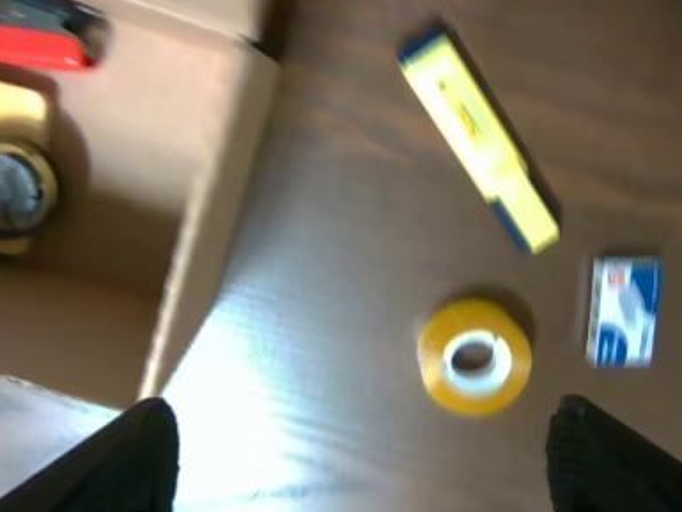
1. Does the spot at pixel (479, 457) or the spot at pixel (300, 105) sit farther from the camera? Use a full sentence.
Out of the spot at pixel (479, 457) and the spot at pixel (300, 105), the one further from the camera is the spot at pixel (479, 457).
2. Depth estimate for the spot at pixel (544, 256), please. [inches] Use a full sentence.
The camera is separated from the spot at pixel (544, 256) by 11.4 in.
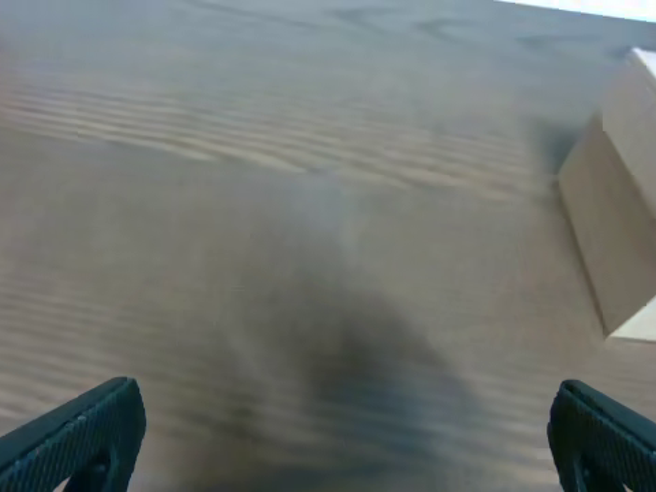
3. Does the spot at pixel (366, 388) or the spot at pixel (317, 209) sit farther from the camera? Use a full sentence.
Out of the spot at pixel (366, 388) and the spot at pixel (317, 209), the one further from the camera is the spot at pixel (317, 209).
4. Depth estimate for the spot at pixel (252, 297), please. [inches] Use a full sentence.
The camera is separated from the spot at pixel (252, 297) by 9.7 in.
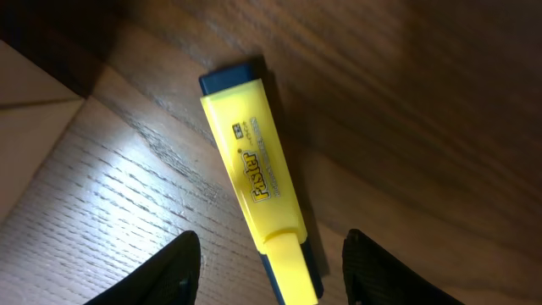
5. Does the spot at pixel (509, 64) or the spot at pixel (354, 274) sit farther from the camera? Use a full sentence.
Out of the spot at pixel (509, 64) and the spot at pixel (354, 274), the one further from the camera is the spot at pixel (509, 64).
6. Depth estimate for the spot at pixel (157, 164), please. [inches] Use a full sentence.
The camera is separated from the spot at pixel (157, 164) by 5.0 in.
